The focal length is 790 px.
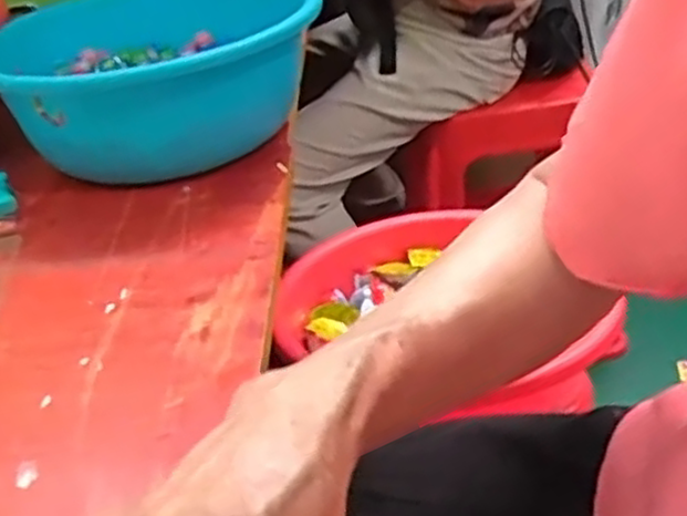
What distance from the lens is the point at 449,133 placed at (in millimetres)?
1211

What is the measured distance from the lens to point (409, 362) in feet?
0.930

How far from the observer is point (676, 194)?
0.937 ft

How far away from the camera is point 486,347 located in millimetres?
330

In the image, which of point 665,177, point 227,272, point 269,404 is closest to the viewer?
point 269,404

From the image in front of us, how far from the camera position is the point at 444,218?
3.022 ft

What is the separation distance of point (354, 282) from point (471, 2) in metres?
0.483

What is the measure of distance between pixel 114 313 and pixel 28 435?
0.324 feet

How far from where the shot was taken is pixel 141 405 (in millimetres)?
386

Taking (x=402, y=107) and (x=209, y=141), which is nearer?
(x=209, y=141)

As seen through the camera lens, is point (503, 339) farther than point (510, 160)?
No

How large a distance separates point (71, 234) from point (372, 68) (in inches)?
26.99

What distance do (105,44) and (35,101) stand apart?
0.222m

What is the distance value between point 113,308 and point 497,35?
838mm

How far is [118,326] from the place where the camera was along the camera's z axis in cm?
44.9

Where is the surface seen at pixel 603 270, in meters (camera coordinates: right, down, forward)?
(0.106, 0.005, 0.330)

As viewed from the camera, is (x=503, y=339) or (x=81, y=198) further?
(x=81, y=198)

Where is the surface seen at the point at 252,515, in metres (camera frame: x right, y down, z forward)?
(-0.024, 0.069, 0.210)

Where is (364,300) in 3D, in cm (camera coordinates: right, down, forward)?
(2.2, 4.6, 85.0)

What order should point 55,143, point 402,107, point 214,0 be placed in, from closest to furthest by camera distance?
point 55,143 < point 214,0 < point 402,107

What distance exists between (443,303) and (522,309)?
0.051m

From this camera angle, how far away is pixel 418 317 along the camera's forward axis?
0.300 meters

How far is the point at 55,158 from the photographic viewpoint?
0.595m
